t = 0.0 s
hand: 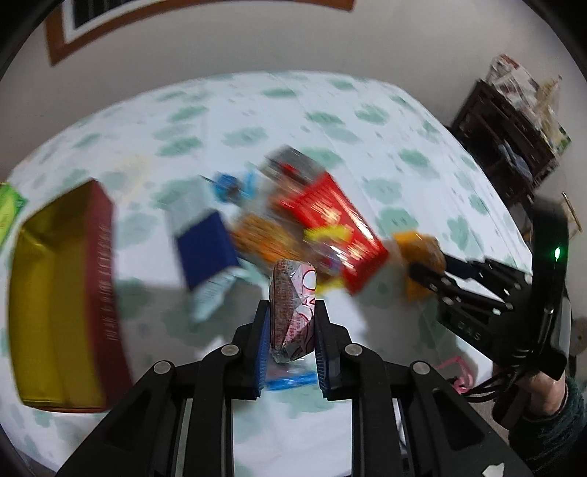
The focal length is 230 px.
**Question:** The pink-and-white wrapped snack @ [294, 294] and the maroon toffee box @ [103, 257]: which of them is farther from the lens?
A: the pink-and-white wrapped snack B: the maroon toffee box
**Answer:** B

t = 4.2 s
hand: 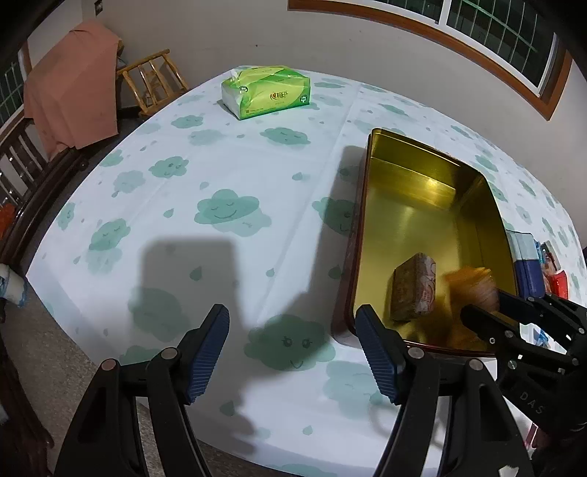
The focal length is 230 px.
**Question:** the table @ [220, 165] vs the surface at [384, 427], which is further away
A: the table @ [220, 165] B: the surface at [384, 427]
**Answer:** A

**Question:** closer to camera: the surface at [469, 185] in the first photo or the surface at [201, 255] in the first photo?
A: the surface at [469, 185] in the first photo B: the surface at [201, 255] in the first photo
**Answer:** B

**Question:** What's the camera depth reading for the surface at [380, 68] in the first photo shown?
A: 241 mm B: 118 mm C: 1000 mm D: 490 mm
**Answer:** C

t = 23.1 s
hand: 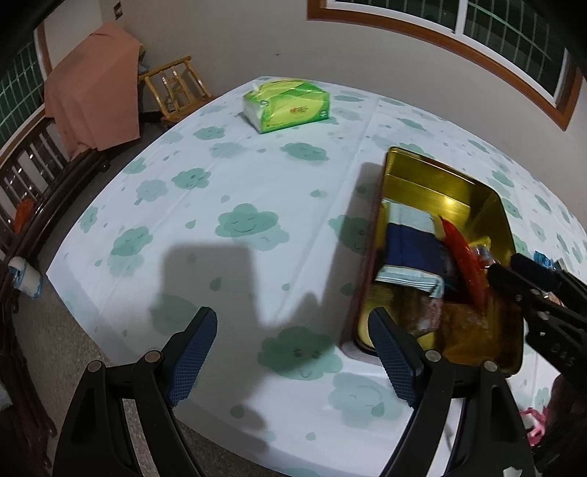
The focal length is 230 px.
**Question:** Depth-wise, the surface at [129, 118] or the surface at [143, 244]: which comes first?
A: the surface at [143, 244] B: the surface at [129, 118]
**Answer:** A

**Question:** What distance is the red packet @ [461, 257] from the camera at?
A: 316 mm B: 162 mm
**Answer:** B

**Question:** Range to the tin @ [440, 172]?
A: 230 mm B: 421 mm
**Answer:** A

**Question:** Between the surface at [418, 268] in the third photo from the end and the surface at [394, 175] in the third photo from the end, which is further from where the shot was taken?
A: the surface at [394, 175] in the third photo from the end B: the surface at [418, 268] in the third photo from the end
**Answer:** A

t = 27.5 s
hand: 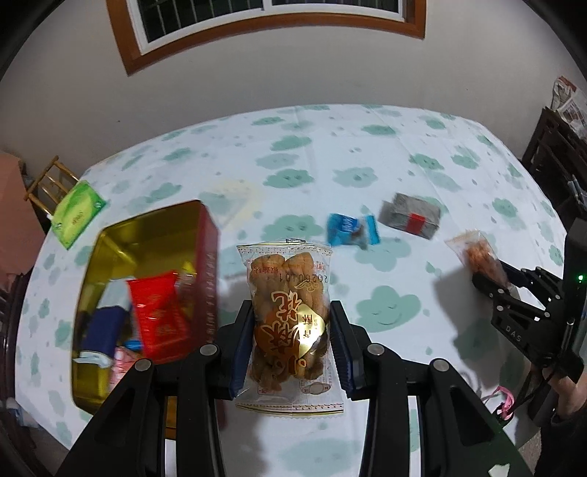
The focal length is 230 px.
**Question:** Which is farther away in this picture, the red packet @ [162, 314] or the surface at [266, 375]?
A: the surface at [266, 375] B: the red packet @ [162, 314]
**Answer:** B

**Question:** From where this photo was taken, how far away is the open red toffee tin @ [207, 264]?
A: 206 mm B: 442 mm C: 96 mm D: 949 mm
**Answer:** A

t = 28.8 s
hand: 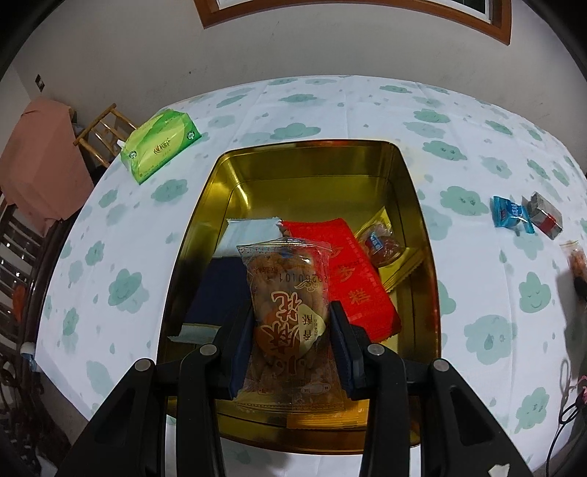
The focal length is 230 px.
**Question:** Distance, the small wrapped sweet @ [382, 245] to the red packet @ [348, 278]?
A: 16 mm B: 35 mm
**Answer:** B

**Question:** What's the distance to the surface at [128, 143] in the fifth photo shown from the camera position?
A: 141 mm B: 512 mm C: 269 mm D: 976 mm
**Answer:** C

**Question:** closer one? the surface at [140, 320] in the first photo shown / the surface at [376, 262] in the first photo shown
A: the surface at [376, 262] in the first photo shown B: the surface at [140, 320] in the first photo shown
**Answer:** B

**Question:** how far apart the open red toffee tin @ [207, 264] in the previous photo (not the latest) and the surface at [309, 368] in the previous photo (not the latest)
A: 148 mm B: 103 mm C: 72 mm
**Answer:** A

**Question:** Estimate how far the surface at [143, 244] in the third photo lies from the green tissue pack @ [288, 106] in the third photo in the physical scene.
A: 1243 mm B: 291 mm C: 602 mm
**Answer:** B

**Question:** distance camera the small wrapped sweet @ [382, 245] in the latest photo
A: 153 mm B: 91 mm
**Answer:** A

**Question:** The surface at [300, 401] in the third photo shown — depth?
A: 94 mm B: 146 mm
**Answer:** B

